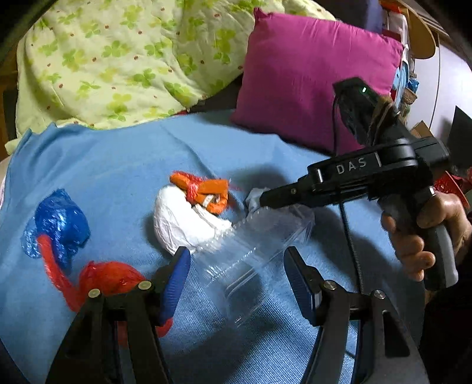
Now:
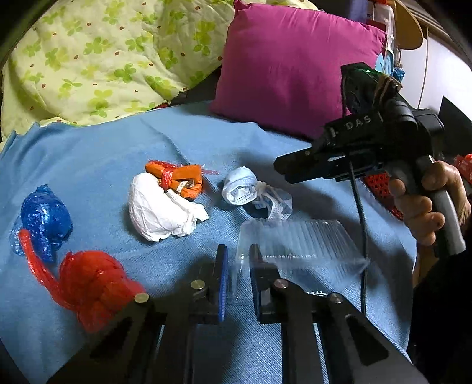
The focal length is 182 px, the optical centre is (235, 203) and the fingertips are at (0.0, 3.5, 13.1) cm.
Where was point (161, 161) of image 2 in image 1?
[186, 172]
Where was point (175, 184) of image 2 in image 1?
[201, 198]
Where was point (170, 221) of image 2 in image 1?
[198, 238]
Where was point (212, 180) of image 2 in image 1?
[237, 196]
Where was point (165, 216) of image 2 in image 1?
[192, 233]
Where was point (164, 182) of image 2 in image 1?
[190, 195]
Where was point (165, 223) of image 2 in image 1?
[192, 239]
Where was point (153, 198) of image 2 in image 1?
[181, 214]
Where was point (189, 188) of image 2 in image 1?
[215, 203]
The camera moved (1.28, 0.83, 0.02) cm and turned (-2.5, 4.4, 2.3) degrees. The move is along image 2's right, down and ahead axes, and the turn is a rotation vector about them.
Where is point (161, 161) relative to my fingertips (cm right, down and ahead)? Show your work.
In image 1: (186, 172)
Lens distortion: small
With the camera's turn undone = (186, 172) rotated by (2.5, -4.4, -2.3) degrees = (169, 165)
Disparity in x = 169 - 161 = 8 px, too small to triangulate
Depth by eye ≈ 20.0 cm
Right of the camera ≈ -8.9 cm
Down from the camera ≈ -4.9 cm
From the fingertips = (right, down, depth) - fingertips = (-8.9, -4.9, 20.0) - (0.0, 3.5, 13.1) = (-8.9, -8.4, 6.9) cm
Between the fingers? no
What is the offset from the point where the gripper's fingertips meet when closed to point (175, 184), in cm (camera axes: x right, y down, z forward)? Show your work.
In image 1: (201, 198)
Lens distortion: too large to triangulate
Depth by eye ≈ 18.8 cm
Right of the camera ≈ -6.5 cm
Down from the camera ≈ -2.0 cm
From the fingertips = (right, down, depth) - fingertips = (-6.5, -2.0, 18.8) - (0.0, 3.5, 13.1) = (-6.5, -5.5, 5.7) cm
Between the fingers? no
